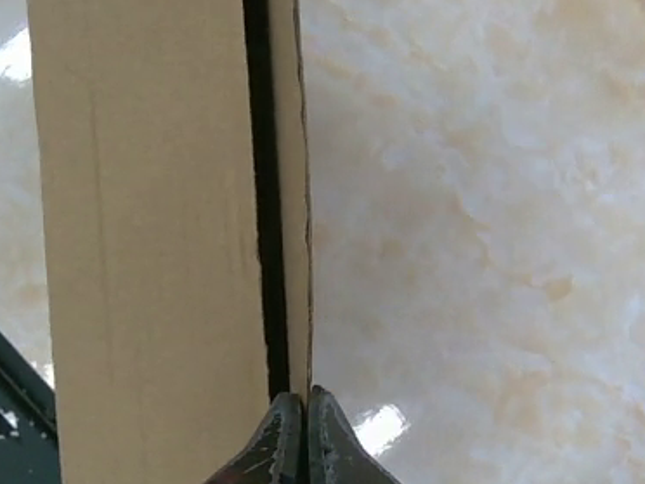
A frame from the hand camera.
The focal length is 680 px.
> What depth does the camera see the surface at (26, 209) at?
16 inches
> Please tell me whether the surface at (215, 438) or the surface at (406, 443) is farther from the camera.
the surface at (406, 443)
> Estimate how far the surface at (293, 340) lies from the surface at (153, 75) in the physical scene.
3 inches
